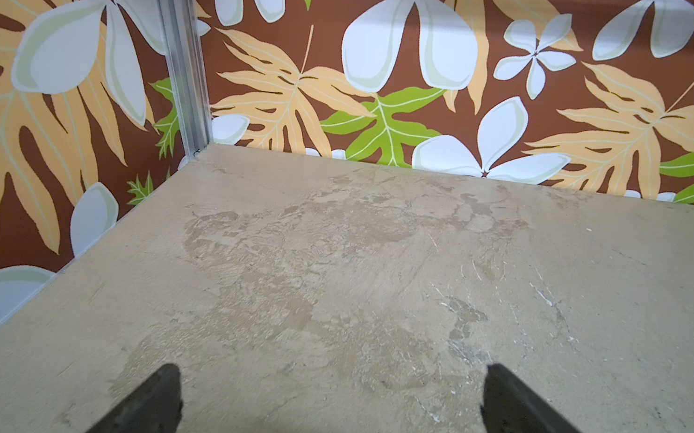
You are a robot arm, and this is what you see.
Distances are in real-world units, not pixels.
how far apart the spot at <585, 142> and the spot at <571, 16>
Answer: 167 mm
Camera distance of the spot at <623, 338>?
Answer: 270 mm
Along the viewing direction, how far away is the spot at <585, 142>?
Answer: 471 mm
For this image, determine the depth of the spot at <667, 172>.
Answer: 481 mm
